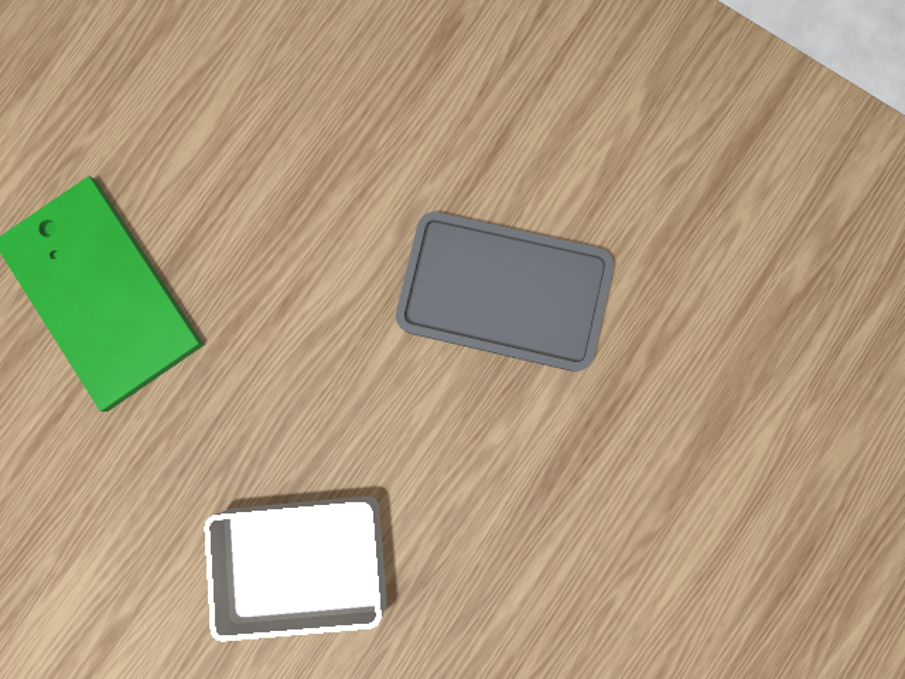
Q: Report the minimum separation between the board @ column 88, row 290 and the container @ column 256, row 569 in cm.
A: 13.5
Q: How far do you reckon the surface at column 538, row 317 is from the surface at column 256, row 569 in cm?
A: 33.2
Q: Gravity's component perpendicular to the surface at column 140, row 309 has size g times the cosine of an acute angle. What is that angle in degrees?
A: 0
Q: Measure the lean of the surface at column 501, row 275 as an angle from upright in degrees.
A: 90
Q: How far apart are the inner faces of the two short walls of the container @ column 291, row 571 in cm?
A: 13.4
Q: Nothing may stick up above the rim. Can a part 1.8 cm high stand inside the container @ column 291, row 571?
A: yes
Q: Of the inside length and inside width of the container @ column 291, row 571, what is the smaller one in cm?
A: 9.4
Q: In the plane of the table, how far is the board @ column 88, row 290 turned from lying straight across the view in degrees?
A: 55
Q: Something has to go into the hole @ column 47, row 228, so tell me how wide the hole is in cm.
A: 1.6
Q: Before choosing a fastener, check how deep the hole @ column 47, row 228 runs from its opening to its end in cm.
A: 0.8
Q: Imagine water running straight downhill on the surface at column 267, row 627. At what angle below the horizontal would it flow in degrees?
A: 87
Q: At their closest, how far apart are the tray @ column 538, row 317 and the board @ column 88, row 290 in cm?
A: 17.7
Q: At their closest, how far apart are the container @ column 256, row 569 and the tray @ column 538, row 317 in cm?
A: 14.8
